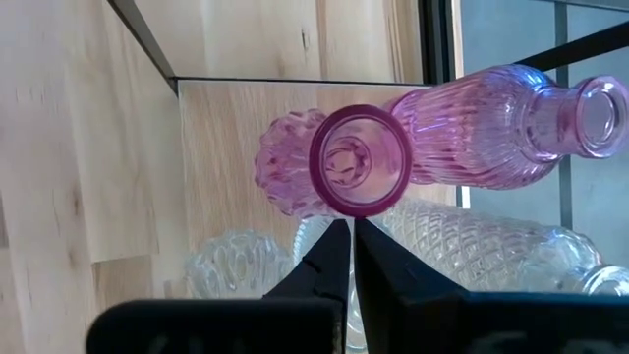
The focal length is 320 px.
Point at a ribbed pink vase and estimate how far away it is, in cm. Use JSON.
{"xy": [494, 124], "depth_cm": 13.9}
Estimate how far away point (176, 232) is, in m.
0.234
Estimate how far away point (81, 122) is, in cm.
21.4
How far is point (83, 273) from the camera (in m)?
0.219
